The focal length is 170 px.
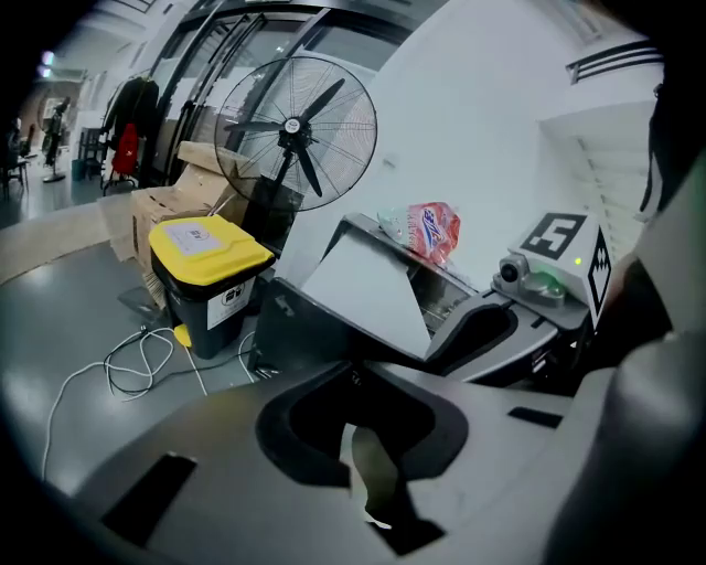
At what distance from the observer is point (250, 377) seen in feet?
2.237

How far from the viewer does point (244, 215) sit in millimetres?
1157

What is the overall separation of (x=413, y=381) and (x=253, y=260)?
2.218 feet

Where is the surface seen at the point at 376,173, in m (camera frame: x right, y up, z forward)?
(0.130, 0.680, 0.932)

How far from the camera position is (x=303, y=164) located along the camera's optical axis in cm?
67.7

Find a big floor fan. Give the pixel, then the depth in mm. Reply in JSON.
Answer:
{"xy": [296, 132], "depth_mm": 566}

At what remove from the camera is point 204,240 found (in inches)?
17.87

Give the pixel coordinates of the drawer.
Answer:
(370, 286)

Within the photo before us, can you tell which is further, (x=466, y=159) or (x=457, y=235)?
(x=466, y=159)

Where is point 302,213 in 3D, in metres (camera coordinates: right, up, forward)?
(-0.358, 0.463, 1.046)

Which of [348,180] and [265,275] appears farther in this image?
[265,275]

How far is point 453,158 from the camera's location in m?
0.846

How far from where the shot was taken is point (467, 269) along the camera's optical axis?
1.174m

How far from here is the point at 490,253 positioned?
1.105 metres

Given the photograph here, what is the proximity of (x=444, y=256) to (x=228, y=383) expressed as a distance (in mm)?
1077

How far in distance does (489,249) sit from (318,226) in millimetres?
1310

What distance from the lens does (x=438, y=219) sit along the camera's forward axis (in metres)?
0.492

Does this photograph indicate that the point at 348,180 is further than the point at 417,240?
Yes

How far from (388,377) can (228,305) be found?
728 mm
